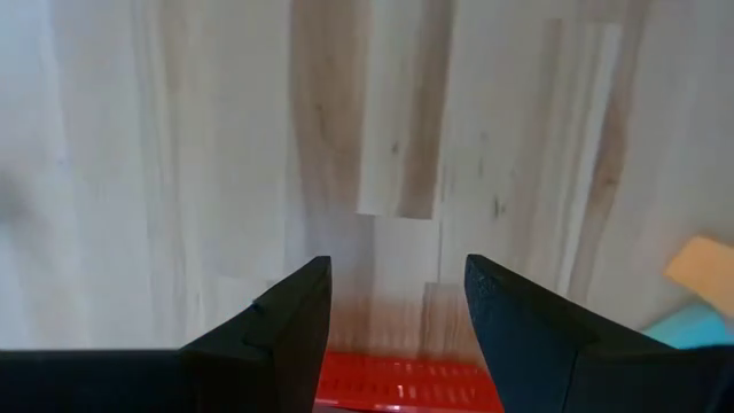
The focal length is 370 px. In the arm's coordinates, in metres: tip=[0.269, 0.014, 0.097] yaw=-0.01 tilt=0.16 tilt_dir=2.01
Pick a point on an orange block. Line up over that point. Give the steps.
Orange block: at (702, 265)
Spot straight below the gripper: (401, 203)
Gap right in the picture ≈ 0.166 m
Gap up in the picture ≈ -0.031 m
Picture right, in the arm's axes = (cos(yaw), sin(yaw)) = (cos(-0.01), sin(-0.01)) = (1.000, -0.010)
Picture up, in the arm's axes = (-sin(yaw), cos(yaw)) = (0.010, 1.000)
Move = gap right * picture right + gap up * picture up = 0.166 * (1.000, -0.010) + (-0.031) * (0.010, 1.000) = (0.166, -0.033) m
Target = tip + move = (0.269, 0.014) + (0.166, -0.033) = (0.435, -0.019) m
Distance to move = sqrt(0.166^2 + (-0.033)^2) = 0.169 m
Lined up to begin with (within 0.02 m)? 0.169 >= 0.02, so no
